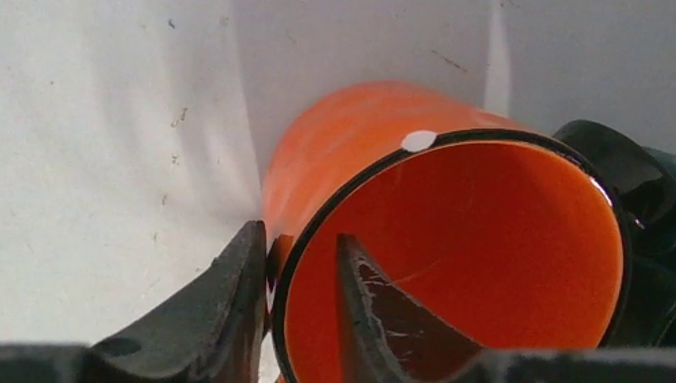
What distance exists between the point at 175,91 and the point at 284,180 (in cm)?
5.1

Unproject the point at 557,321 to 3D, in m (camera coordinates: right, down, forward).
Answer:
(0.062, 0.037, 0.170)

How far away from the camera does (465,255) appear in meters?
0.21

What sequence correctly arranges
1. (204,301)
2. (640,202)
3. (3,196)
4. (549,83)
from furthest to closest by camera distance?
(549,83), (3,196), (640,202), (204,301)

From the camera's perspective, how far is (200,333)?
8.2 cm

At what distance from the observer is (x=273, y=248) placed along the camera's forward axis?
0.15 metres

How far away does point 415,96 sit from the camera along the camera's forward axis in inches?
7.36

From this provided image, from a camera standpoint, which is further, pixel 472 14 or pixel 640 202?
pixel 472 14

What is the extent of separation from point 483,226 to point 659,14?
0.332ft

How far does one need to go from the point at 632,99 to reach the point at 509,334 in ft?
0.35

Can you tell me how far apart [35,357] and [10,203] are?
185mm

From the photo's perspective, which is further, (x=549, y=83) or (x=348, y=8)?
(x=549, y=83)

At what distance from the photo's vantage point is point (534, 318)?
0.580 ft

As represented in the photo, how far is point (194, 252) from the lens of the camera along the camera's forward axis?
212mm

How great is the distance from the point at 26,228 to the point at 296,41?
0.374 feet

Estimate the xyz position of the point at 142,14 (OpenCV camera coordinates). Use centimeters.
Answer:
(-6.2, -5.6, 18.0)

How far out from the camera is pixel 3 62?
0.18 metres

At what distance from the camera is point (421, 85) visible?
0.675 ft

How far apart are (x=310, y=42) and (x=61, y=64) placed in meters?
0.08

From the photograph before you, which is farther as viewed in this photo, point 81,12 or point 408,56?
point 408,56

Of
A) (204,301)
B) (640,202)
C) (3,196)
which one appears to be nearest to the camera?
(204,301)

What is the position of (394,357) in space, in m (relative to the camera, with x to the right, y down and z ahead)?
(0.007, 0.020, 0.072)

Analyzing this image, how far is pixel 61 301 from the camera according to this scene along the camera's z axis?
209 mm
